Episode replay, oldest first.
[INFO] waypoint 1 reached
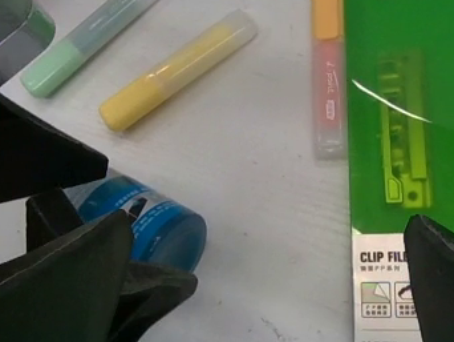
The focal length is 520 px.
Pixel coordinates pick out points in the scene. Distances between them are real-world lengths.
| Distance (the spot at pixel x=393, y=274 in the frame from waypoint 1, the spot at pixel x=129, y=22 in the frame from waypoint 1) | 25.7 cm |
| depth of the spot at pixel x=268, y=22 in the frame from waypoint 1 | 35.4 cm |
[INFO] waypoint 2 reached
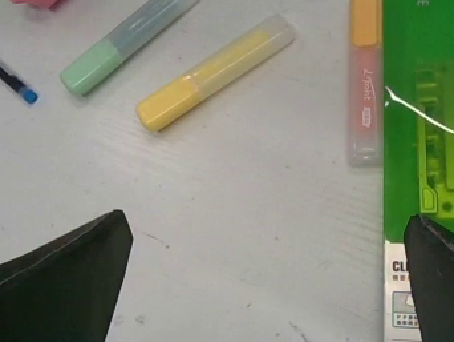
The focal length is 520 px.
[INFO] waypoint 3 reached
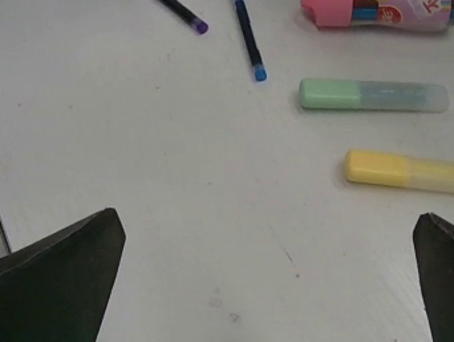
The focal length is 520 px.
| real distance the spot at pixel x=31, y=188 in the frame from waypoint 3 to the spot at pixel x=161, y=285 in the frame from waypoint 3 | 11.7 cm |
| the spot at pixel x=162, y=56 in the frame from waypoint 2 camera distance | 38.6 cm |
